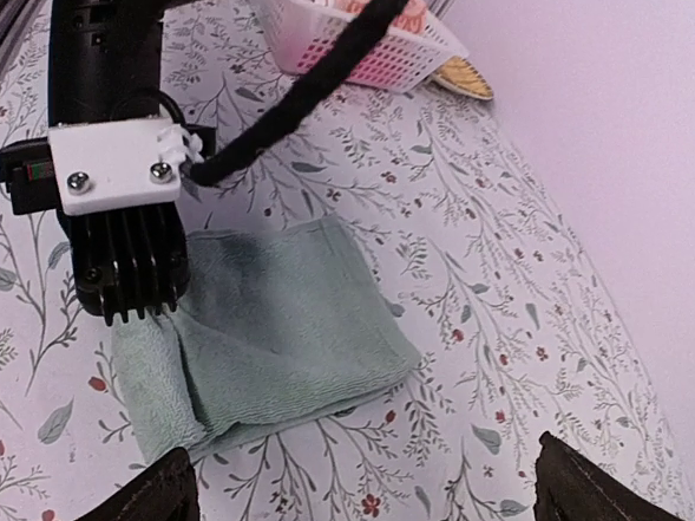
The sideways and vertical offset from the gripper's axis to the basket located at 301,28 is 6.2 cm left and 15.3 cm up.
In this image, the depth of the green towel located at 282,338 is roughly 24.2 cm.
The side of the gripper that the green towel located at 282,338 is on is the left.
